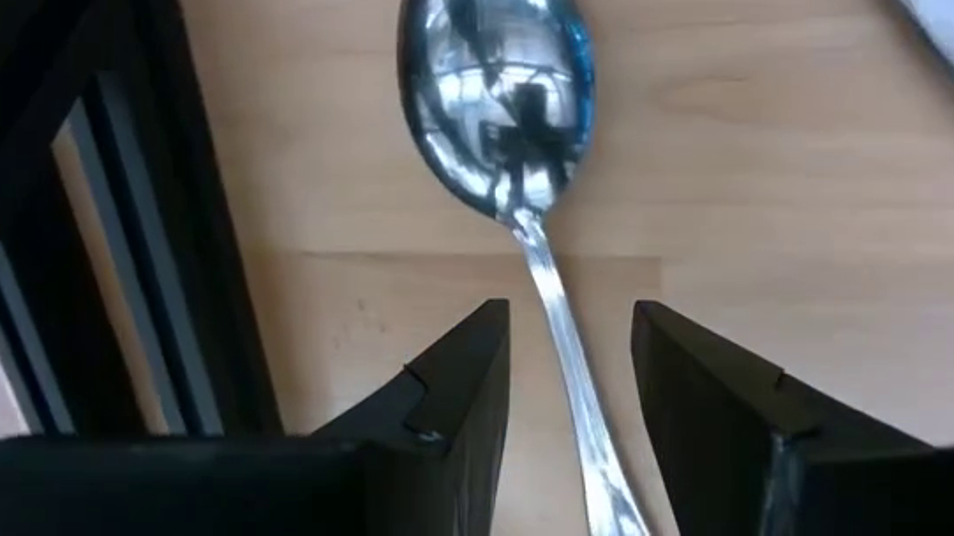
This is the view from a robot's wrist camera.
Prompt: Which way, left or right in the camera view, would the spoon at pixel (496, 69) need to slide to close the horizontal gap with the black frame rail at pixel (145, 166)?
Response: left

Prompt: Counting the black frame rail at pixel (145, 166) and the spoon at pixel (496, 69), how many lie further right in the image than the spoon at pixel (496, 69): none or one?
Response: none

